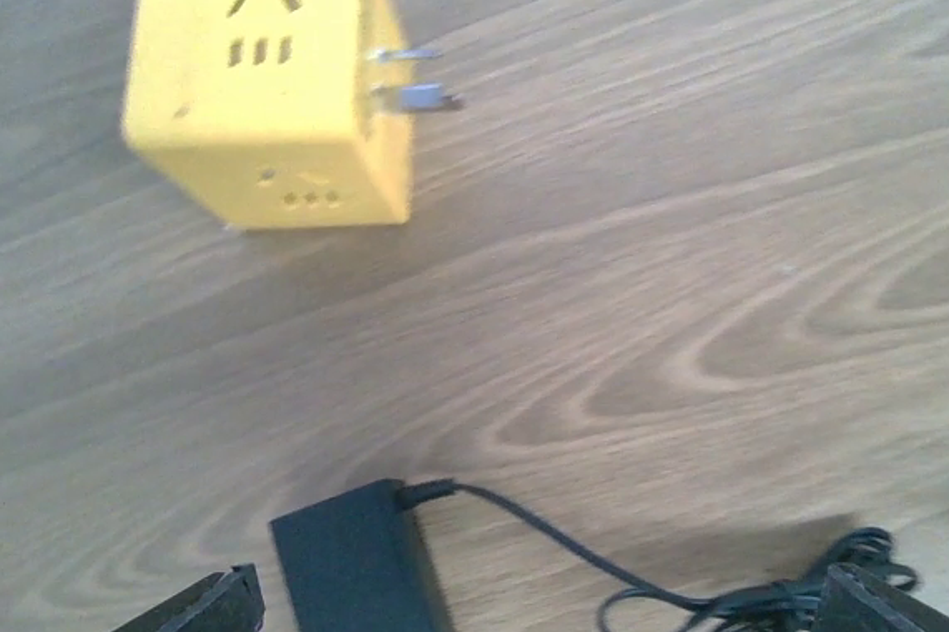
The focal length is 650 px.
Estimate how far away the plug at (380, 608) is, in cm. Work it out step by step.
Physical span ≈ 3.7 cm
Edges: (300, 631), (441, 591)
Apparent span = √((441 - 300)² + (631 - 591)²) = 147 px
Distance = focal length · physical span / apparent span = 650 · 3.7 / 147 = 16.4 cm
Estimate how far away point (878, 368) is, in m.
0.195
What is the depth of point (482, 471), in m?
0.197
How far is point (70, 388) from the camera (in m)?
0.211
